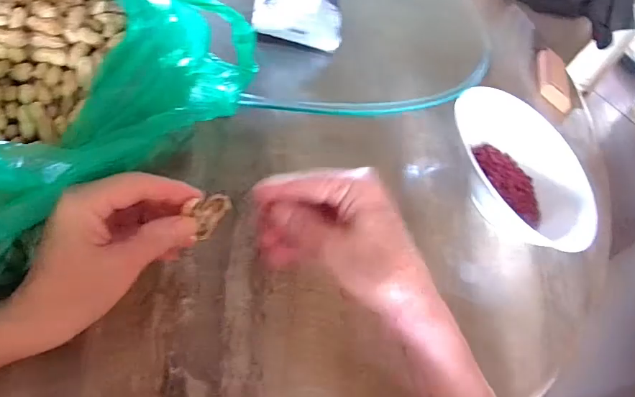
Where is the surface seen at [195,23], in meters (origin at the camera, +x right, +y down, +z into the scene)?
(-0.088, -0.136, 0.312)

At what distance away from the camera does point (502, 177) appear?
46.9 centimetres

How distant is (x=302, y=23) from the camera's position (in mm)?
403

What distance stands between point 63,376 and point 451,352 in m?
0.246

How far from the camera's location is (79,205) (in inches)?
8.01

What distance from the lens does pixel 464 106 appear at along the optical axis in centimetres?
50.8

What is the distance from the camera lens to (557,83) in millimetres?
674

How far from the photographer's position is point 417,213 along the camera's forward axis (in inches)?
16.57

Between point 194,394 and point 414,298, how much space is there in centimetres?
15.2

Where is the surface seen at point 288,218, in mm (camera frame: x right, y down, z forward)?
(-19, 13, 289)

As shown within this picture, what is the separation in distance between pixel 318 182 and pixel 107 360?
17.9 centimetres

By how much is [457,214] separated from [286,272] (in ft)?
0.651

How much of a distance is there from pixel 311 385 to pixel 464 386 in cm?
10.7

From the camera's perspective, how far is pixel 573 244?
1.332 feet

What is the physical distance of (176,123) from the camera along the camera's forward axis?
0.875 feet

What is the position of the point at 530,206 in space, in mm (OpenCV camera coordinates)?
(249, 5, 471)

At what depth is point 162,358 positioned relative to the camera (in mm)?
263
